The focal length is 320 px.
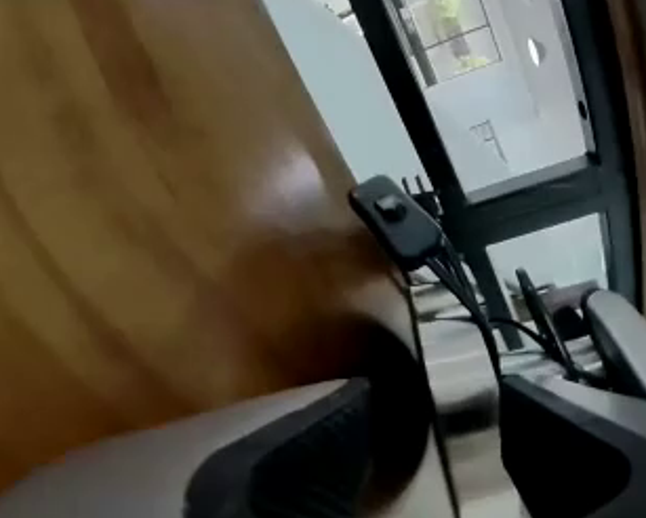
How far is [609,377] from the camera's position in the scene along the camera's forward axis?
12.9cm

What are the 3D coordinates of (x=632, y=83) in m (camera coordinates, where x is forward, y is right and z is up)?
(0.152, 0.241, 0.146)

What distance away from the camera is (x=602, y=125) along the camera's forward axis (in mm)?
190

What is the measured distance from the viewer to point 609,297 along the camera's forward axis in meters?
0.13

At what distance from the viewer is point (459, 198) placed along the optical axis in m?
0.30

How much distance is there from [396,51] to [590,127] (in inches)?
7.58

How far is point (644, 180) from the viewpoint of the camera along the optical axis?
18.8 cm

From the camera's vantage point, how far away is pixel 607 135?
193 mm

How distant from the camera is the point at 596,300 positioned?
0.14 meters

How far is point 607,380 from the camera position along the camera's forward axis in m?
0.13

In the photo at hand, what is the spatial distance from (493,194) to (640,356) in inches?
8.45

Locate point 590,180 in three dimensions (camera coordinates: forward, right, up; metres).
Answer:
(0.225, 0.251, 0.075)

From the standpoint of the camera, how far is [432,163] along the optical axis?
0.29 m

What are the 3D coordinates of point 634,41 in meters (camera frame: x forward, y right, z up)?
(0.133, 0.230, 0.175)
